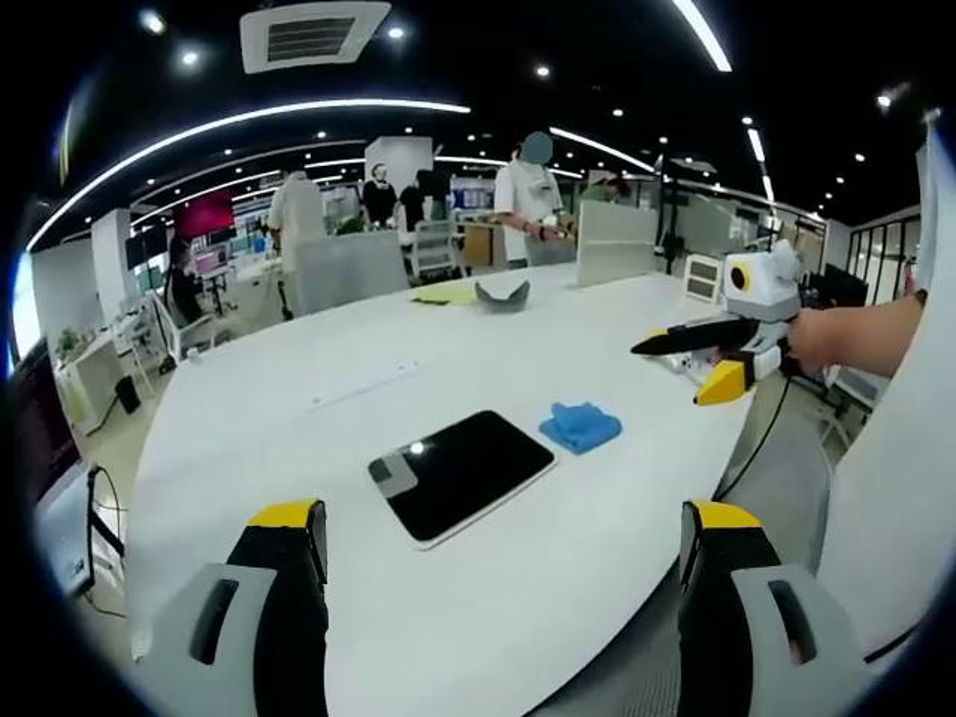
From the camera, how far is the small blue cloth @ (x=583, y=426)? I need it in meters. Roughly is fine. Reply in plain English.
From where the picture was taken, the small blue cloth @ (x=583, y=426) is about 0.48 m away.
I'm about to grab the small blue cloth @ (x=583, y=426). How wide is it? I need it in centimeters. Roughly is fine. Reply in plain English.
The true width of the small blue cloth @ (x=583, y=426) is 10 cm.
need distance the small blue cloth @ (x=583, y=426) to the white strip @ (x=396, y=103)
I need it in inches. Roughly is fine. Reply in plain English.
The vector from the small blue cloth @ (x=583, y=426) to the white strip @ (x=396, y=103) has a length of 179 in.
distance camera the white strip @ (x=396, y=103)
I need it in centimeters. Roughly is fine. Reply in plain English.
From the lens, the white strip @ (x=396, y=103) is about 294 cm away.
